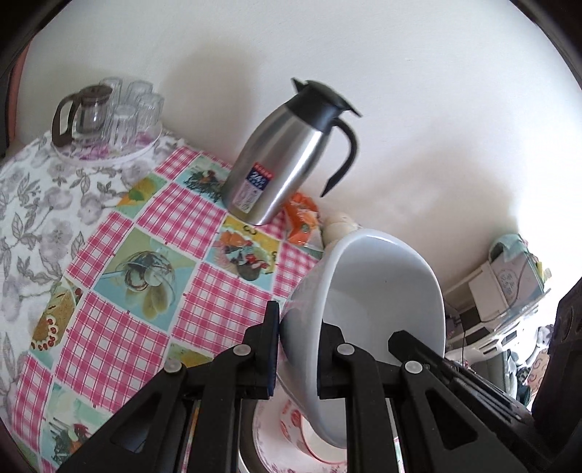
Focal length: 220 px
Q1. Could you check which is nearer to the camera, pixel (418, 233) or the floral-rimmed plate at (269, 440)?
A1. The floral-rimmed plate at (269, 440).

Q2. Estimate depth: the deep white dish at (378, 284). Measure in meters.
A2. 0.146 meters.

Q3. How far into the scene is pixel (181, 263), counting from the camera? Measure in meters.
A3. 0.294 meters.

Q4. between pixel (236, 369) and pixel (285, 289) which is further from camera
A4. Pixel (285, 289).

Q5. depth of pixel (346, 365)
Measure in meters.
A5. 0.069 meters.

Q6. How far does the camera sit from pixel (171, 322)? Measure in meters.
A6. 0.241 meters.

